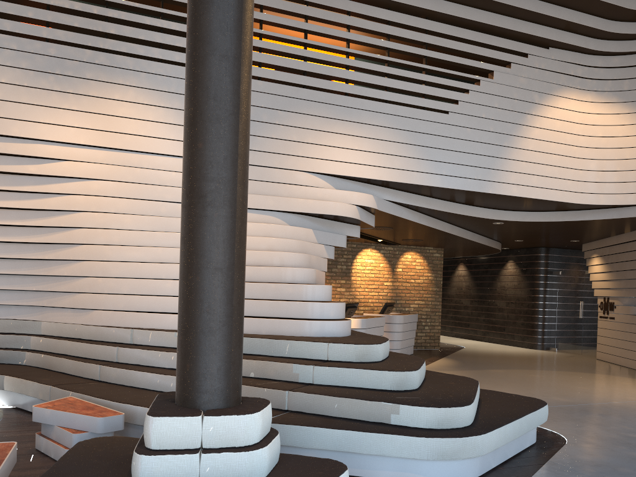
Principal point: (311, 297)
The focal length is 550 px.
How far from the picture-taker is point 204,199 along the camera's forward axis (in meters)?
2.97

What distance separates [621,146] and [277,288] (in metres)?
6.41

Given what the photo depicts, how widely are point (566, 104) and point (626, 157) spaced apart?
128cm

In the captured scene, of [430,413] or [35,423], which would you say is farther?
[35,423]

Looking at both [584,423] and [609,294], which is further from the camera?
[609,294]

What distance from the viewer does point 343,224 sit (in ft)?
25.2

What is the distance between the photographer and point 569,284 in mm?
13853

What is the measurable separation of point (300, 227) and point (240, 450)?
449 cm

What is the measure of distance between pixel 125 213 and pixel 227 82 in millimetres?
3637

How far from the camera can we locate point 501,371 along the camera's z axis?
33.1 ft

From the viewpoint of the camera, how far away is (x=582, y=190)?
28.5 feet

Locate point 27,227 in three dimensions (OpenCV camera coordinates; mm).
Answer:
(-3174, -784, 6120)

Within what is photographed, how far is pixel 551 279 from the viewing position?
14.4 meters

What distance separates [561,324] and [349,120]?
378 inches

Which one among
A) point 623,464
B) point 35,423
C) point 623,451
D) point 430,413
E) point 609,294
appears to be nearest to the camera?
point 430,413

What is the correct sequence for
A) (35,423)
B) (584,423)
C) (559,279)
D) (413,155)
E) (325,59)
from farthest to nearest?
(559,279), (413,155), (325,59), (584,423), (35,423)

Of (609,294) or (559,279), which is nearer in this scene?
(609,294)

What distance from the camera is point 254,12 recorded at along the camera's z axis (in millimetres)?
6708

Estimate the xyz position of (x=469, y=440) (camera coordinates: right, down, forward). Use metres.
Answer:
(1.13, 1.02, 3.93)

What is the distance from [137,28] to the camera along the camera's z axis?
6165mm

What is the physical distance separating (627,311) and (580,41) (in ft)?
18.5

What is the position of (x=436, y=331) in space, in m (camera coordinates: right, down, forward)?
(3.14, 0.86, 13.71)

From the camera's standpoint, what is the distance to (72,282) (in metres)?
6.15
